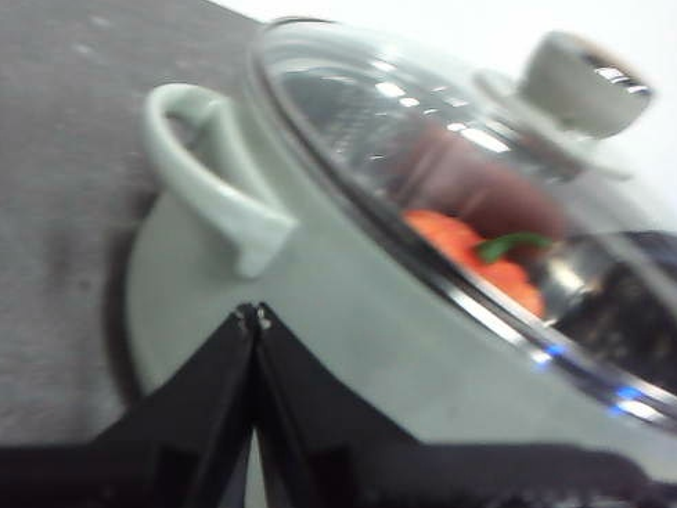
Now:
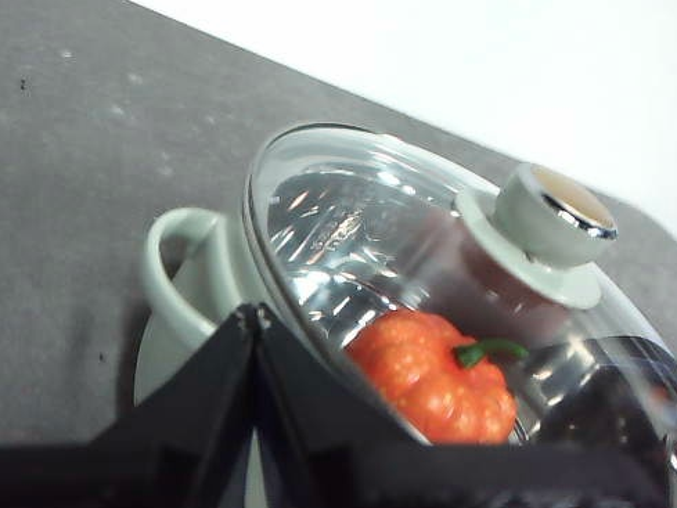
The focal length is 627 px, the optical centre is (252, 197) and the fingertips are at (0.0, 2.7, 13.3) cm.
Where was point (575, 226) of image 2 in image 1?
[615, 83]
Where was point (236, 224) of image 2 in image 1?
[243, 102]
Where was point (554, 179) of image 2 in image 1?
[584, 45]
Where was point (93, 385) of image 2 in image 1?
[77, 312]
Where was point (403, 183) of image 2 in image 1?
[403, 93]
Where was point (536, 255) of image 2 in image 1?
[570, 122]
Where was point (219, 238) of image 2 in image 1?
[224, 119]
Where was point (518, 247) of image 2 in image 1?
[551, 115]
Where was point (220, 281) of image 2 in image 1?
[233, 159]
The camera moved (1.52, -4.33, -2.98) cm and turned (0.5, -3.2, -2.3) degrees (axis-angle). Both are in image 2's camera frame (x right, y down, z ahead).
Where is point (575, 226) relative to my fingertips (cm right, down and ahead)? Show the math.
Same point in image 1: (615, 83)
Lens distortion: small
Without the rotation = (615, 83) rotated by (-0.5, 3.2, 2.3) degrees = (667, 101)
Disparity in y = 101 - 226 = -125 px
Pixels from centre = 101 - 197 = -96 px
Depth = (focal length * move down - pixels from centre * move ahead) / disparity = (627 * (-4.33) - (-96) * (-2.98)) / (-125) = (-2714.91 - 286.08) / (-125) = -3000.99 / (-125) = 24.0 cm
Right of the camera = (x - centre x) * depth / focal length = (575 - 252) * 24.0 / 627 = 12.4 cm
Down from the camera = (y - centre y) * depth / focal length = (226 - 197) * 24.0 / 627 = 1.1 cm
From the fingertips = (right, down, depth) - fingertips = (12.4, 1.1, 24.0) - (0.0, 2.7, 13.3) = (12.4, -1.6, 10.7) cm
Would closing now pinch that exact spot? no
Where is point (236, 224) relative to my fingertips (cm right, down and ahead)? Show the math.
Same point in image 1: (243, 102)
Lens distortion: small
Without the rotation = (243, 102) rotated by (-0.5, 3.2, 2.3) degrees = (282, 108)
Disparity in y = 108 - 224 = -116 px
Pixels from centre = 108 - 197 = -89 px
Depth = (focal length * move down - pixels from centre * move ahead) / disparity = (627 * (-4.33) - (-89) * (-2.98)) / (-116) = (-2714.91 - 265.22) / (-116) = -2980.13 / (-116) = 25.7 cm
Right of the camera = (x - centre x) * depth / focal length = (236 - 252) * 25.7 / 627 = -0.7 cm
Down from the camera = (y - centre y) * depth / focal length = (224 - 197) * 25.7 / 627 = 1.1 cm
From the fingertips = (right, down, depth) - fingertips = (-0.7, 1.1, 25.7) - (0.0, 2.7, 13.3) = (-0.7, -1.6, 12.4) cm
Would closing now pinch that exact spot? no
